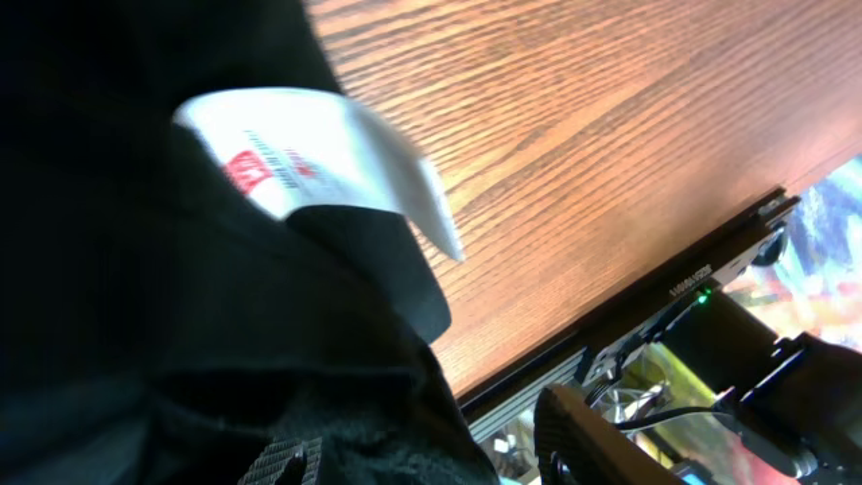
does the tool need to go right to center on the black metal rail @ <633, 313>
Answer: yes
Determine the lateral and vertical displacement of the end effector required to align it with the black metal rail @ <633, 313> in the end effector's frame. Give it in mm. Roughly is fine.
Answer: right 149, down 116
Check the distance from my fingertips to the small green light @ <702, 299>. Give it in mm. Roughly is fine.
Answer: 310
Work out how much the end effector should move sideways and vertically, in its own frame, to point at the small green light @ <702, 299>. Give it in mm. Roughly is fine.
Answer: right 204, down 110
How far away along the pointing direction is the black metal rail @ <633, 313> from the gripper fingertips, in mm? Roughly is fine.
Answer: 197
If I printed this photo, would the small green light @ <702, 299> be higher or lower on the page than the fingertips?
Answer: higher
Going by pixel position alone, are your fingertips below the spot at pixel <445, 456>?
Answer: no
